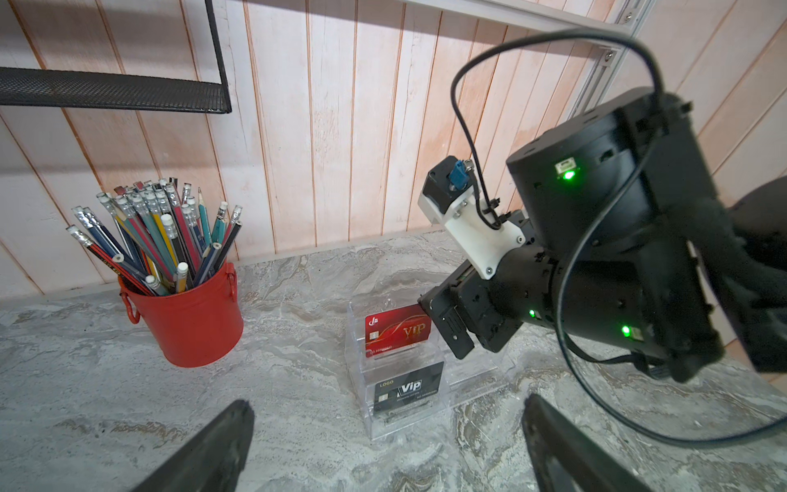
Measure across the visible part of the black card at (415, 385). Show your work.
Physical size ≈ 8.1 cm
Opposite edges: (374, 400), (440, 377)
Apparent size = sqrt((440 - 374)^2 + (400 - 377)^2) = 70 px
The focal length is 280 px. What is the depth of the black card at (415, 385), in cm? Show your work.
Depth = focal length * physical size / apparent size = 280 * 8.1 / 70 = 32.4 cm
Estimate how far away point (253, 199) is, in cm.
45.6
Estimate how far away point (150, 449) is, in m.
0.26
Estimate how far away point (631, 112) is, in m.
0.11
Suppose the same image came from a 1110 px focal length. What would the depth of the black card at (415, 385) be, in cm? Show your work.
Depth = focal length * physical size / apparent size = 1110 * 8.1 / 70 = 128.4 cm
